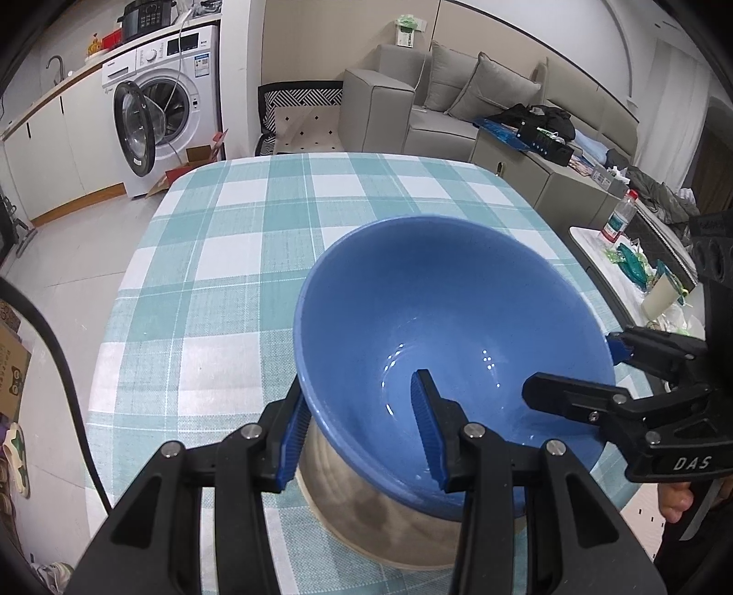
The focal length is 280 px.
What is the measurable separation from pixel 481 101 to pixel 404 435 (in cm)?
160.7

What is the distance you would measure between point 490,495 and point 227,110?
145.1 cm

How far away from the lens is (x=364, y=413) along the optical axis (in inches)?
5.81

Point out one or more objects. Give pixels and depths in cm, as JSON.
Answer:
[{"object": "grey sofa", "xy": [449, 101], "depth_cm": 123.5}, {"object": "table", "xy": [220, 256], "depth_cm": 28.4}, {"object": "blue bowl", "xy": [440, 321], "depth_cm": 19.8}, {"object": "washing machine", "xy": [165, 105], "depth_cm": 77.0}]

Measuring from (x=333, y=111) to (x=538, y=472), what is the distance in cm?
193.1

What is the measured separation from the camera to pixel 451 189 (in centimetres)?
45.9

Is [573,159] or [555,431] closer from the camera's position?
[555,431]

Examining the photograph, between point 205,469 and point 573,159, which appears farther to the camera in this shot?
point 573,159

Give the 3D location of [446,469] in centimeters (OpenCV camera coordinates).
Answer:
(2.3, 4.7, 6.7)

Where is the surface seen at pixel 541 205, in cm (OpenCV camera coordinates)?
(52.5, -29.4, 67.8)

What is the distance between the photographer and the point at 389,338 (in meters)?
0.187

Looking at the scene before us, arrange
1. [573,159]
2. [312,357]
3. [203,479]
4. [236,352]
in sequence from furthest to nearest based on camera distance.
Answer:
[573,159] → [236,352] → [312,357] → [203,479]

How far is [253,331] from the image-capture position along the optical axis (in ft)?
0.769

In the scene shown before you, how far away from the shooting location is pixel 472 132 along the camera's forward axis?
112.2 cm

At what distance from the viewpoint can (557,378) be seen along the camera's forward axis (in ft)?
0.376

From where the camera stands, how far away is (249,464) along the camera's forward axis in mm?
62

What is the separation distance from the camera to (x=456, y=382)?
0.182 meters

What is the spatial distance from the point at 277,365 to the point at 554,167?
867mm
